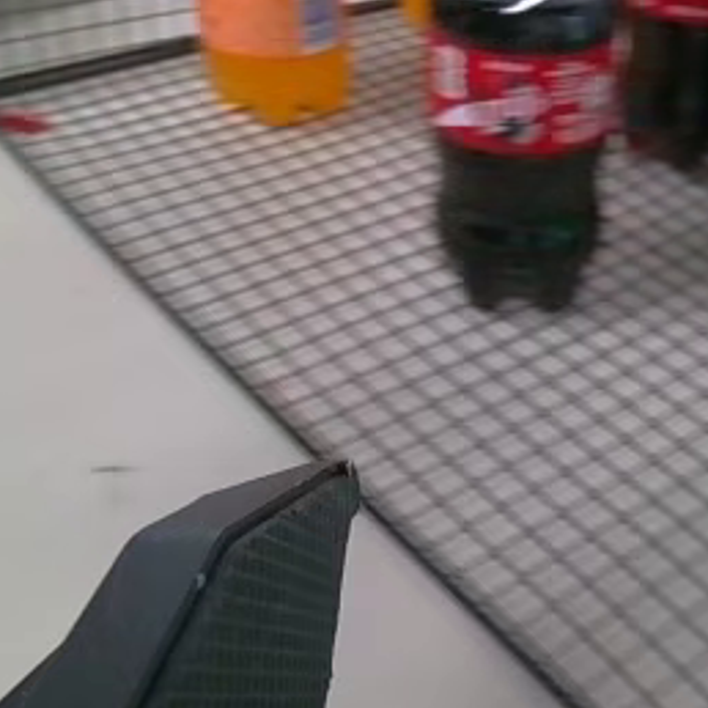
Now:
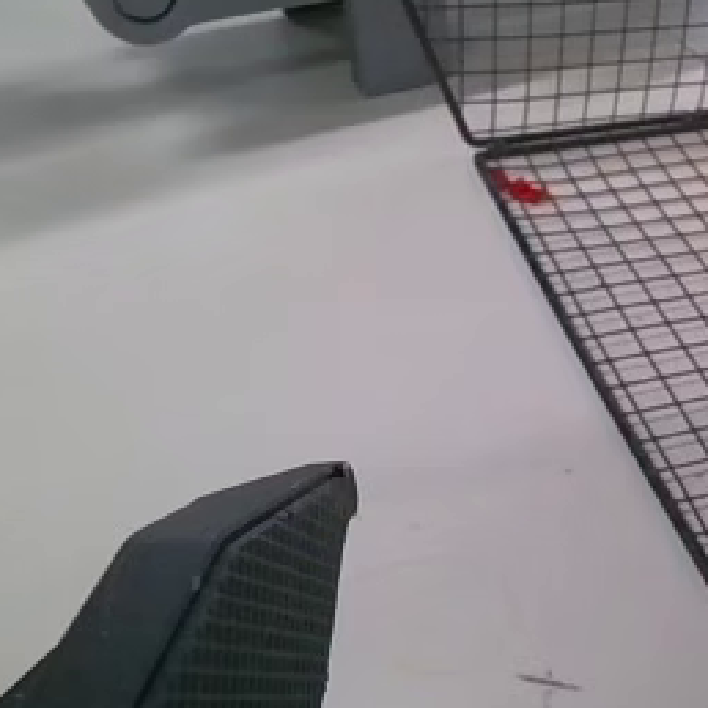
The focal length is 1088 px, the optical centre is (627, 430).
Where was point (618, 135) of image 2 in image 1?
[102, 68]
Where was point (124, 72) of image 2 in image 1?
out of view
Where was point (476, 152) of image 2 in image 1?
out of view
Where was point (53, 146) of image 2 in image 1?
out of view
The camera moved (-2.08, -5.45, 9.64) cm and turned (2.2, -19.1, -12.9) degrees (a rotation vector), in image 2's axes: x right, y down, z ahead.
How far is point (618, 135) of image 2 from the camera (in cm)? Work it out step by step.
Same point in image 1: (102, 68)
Lens distortion: too large to triangulate
Depth ≈ 44.8 cm
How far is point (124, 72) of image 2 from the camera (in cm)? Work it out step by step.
Same point in image 1: out of view, so can't triangulate
Depth ≈ 47.2 cm
